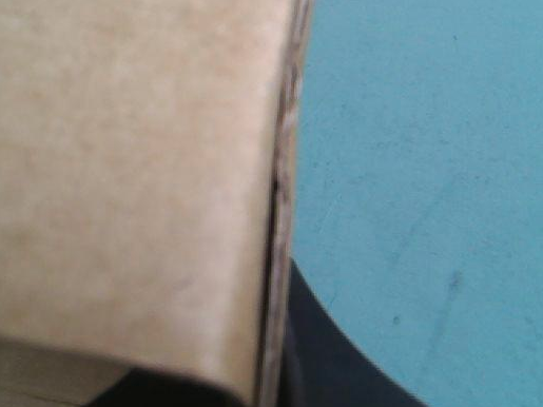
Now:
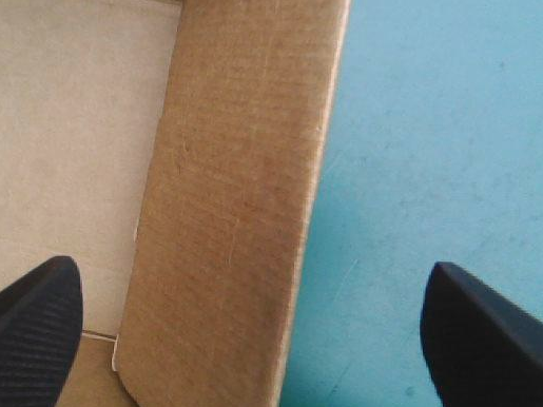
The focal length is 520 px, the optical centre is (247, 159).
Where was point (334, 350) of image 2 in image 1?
[321, 279]
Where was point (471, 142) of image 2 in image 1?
[434, 97]
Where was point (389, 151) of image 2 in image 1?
[364, 102]
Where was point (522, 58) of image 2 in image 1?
[468, 36]
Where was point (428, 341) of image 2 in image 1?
on the gripper
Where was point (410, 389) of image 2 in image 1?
[397, 318]
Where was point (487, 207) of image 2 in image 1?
[453, 150]
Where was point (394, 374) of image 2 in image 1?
[381, 303]
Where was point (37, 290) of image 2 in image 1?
on the gripper
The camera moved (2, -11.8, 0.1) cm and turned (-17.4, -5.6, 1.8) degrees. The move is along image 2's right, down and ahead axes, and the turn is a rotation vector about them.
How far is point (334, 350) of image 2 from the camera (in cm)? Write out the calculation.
Match in image 1: (321, 279)
Lens distortion: small
With the camera's turn undone = (321, 279) rotated by (17.4, 5.6, -1.8) degrees = (373, 116)
Disparity in y = 116 - 350 = -234 px
Pixels from centre = 116 - 159 = -43 px
Depth = (focal length · move down - pixels from centre · move ahead) / disparity = (520 · (-11.8) - (-43) · 0.1) / (-234) = (-6136 - (-4.3)) / (-234) = -6131.7 / (-234) = 26.2 cm
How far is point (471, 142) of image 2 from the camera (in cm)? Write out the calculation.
Match in image 1: (434, 97)
Lens distortion: small
With the camera's turn undone = (434, 97) rotated by (17.4, 5.6, -1.8) degrees = (510, -90)
Disparity in y = -90 - 142 = -232 px
Pixels from centre = -90 - 159 = -249 px
Depth = (focal length · move down - pixels from centre · move ahead) / disparity = (520 · (-11.8) - (-249) · 0.1) / (-232) = (-6136 - (-24.9)) / (-232) = -6111.1 / (-232) = 26.3 cm
